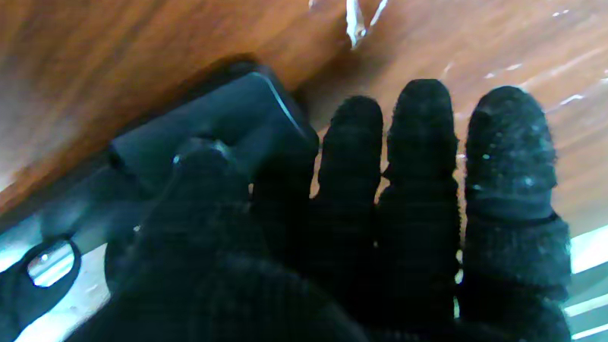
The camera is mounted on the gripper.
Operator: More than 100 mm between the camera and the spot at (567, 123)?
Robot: yes
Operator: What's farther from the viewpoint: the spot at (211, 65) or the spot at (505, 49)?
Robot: the spot at (505, 49)
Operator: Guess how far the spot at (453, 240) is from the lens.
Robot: ~116 mm
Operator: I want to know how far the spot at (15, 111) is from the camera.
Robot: ~118 mm
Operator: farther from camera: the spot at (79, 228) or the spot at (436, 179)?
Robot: the spot at (79, 228)
